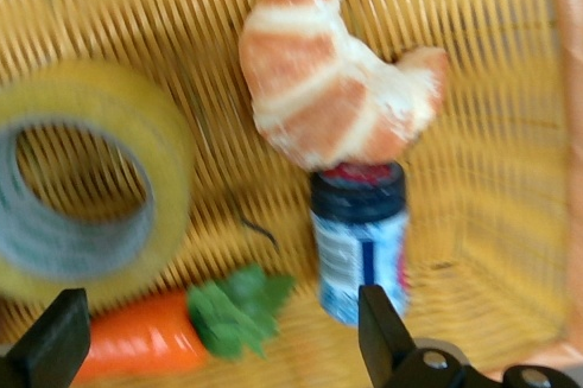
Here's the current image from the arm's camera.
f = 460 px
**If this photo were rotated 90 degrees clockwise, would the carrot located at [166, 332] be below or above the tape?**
Below

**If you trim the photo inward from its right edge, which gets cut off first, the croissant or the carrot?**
The croissant

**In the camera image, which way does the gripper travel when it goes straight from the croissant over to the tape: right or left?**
Left

